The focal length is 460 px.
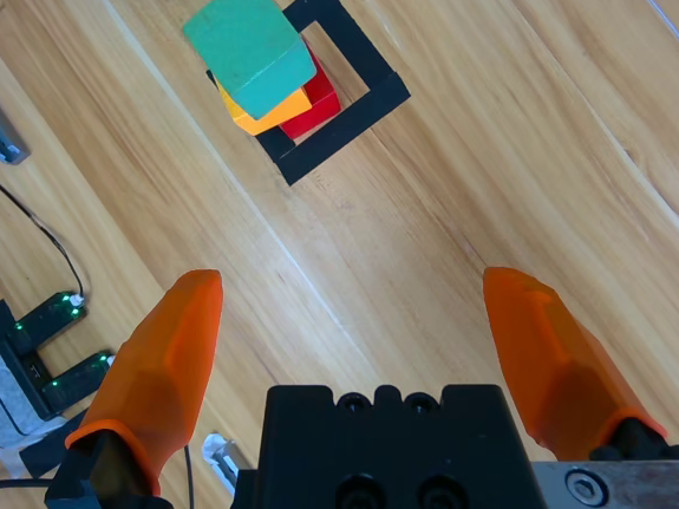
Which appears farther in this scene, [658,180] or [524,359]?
[658,180]

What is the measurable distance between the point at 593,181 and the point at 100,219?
342mm

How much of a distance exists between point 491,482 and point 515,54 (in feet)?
0.996

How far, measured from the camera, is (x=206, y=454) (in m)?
0.324

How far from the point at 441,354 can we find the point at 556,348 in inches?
8.41

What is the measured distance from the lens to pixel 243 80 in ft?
0.661

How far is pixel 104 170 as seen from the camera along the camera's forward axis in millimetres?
335

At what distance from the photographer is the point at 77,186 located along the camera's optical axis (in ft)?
1.107

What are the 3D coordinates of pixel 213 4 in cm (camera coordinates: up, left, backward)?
(11.0, 5.5, -20.2)

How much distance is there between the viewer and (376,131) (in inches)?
12.38

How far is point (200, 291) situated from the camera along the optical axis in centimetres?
11.9

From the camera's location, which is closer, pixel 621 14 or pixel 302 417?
pixel 302 417

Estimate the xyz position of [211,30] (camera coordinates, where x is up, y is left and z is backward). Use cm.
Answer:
(9.8, 5.6, -20.2)

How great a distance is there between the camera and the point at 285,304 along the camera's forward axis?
324mm

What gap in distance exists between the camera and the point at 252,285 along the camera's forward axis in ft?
1.068

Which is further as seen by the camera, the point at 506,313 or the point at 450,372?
the point at 450,372

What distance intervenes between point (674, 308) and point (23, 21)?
49.9cm

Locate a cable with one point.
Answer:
(51, 237)
